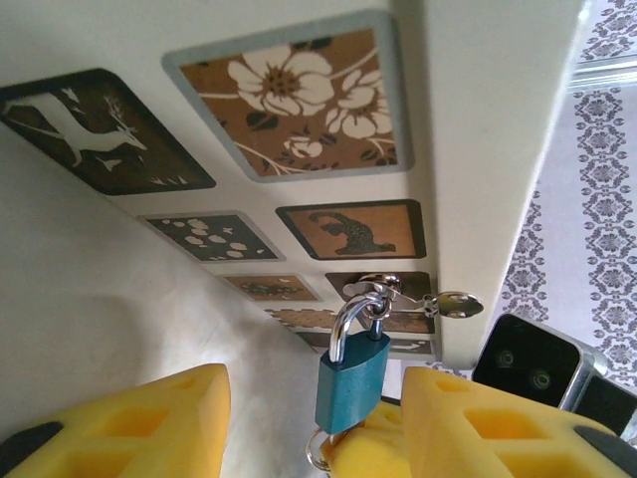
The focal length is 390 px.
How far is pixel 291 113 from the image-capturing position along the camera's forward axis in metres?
0.056

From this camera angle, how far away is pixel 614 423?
15.8cm

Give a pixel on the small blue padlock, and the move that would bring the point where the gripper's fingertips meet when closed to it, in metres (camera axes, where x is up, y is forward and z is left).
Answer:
(351, 382), offset (-0.005, 0.016, -0.010)

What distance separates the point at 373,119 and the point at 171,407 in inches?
2.37

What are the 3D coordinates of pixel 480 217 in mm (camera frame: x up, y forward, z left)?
(5, 72, -31)

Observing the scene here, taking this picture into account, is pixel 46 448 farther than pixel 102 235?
No

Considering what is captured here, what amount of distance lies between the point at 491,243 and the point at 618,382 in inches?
28.31

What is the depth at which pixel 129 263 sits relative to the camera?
3.61 inches

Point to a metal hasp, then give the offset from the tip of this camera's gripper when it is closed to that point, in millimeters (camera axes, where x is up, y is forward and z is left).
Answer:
[380,280], offset (23, 18, -19)

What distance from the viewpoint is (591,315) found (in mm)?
635

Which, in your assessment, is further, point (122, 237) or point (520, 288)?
point (520, 288)

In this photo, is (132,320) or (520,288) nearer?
(132,320)

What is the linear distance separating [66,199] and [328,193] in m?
0.051

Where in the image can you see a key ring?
[317, 454]

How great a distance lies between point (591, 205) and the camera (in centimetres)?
66.2

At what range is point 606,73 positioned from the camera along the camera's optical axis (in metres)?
0.673

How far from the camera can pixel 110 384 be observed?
85 mm

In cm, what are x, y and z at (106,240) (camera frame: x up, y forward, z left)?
(0.0, 8.5, 4.5)

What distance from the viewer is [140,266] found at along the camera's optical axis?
95 millimetres

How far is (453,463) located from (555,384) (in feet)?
0.438
